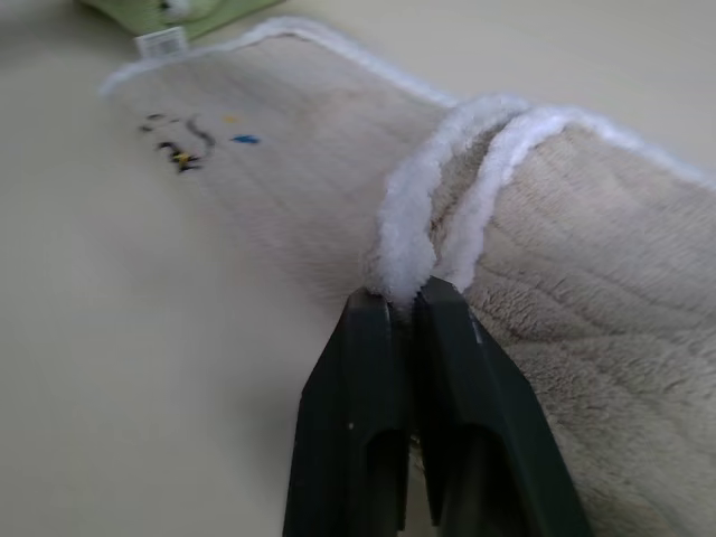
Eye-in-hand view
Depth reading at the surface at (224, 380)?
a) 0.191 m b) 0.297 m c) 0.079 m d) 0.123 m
d)
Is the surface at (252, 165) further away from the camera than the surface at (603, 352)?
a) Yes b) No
a)
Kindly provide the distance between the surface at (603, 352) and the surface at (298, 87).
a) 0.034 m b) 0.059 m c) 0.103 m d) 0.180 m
d)
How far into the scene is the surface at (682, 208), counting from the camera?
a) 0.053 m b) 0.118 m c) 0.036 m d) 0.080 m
b)
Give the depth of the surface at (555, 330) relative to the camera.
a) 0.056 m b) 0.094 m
b)
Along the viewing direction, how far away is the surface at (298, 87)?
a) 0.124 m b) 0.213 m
b)
